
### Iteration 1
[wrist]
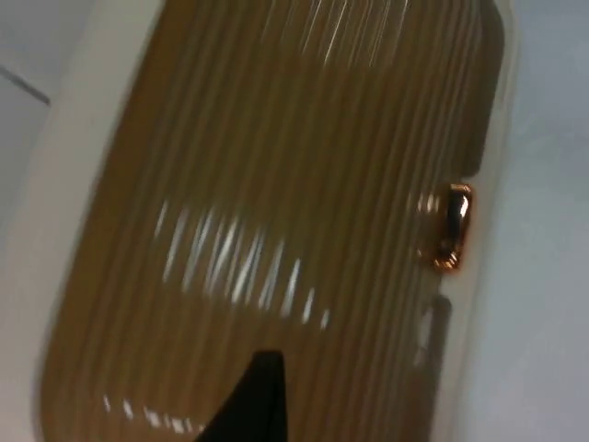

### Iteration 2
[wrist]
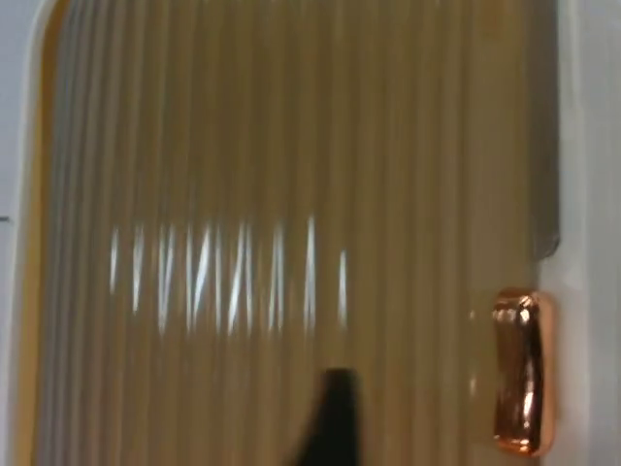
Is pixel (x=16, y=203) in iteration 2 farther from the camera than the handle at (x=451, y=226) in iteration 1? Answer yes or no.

Yes.

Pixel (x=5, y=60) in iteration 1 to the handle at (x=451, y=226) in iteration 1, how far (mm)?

About 362mm.


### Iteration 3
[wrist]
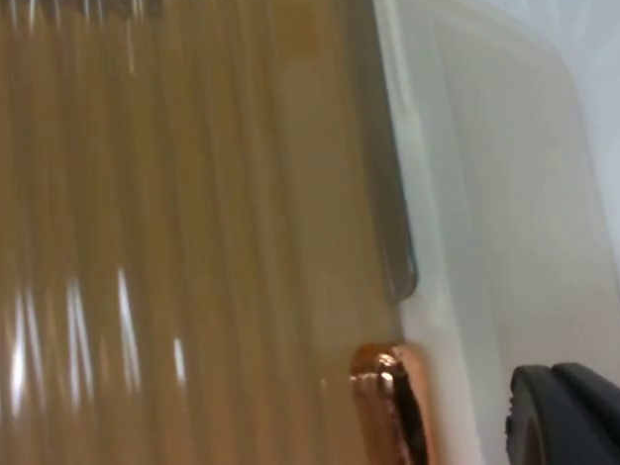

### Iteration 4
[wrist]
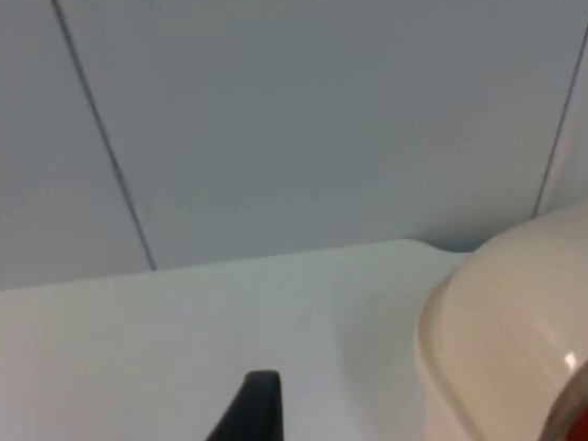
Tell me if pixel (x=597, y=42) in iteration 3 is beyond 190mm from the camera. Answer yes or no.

Yes.

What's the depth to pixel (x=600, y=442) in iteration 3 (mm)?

About 87mm.

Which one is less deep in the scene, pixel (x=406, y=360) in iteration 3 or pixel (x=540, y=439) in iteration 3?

Pixel (x=540, y=439) in iteration 3.

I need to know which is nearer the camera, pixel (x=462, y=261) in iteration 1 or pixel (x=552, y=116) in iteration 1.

Pixel (x=462, y=261) in iteration 1.

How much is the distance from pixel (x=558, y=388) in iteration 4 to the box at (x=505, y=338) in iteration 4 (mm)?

About 49mm.

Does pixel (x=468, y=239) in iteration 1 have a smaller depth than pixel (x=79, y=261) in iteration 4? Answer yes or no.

Yes.

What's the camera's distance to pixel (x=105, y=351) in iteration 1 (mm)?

About 230mm.

